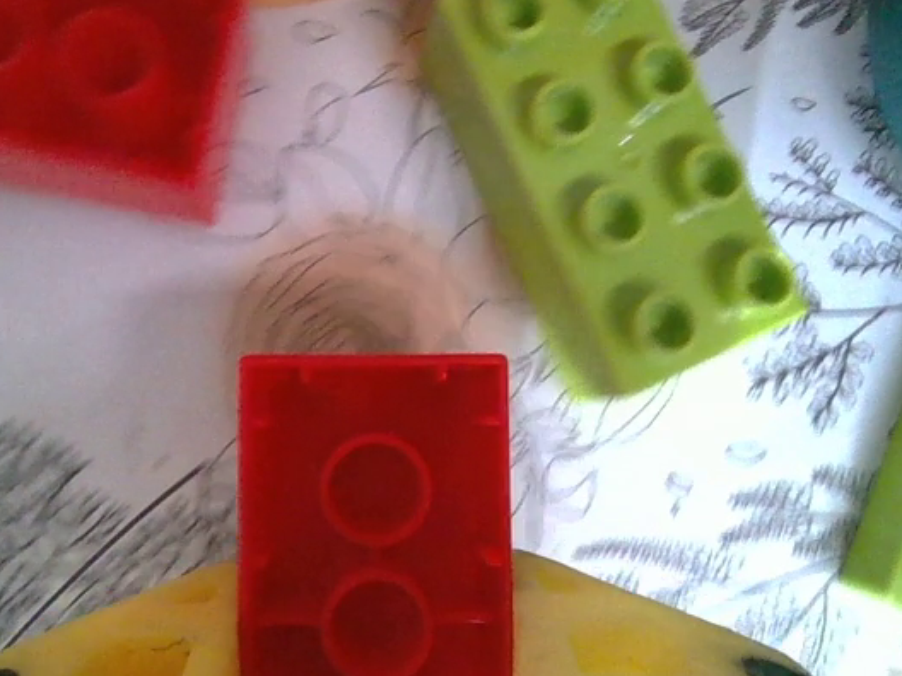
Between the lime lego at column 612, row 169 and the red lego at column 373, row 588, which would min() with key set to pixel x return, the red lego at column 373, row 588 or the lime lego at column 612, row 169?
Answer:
the red lego
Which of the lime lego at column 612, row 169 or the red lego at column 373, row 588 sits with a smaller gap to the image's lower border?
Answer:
the red lego
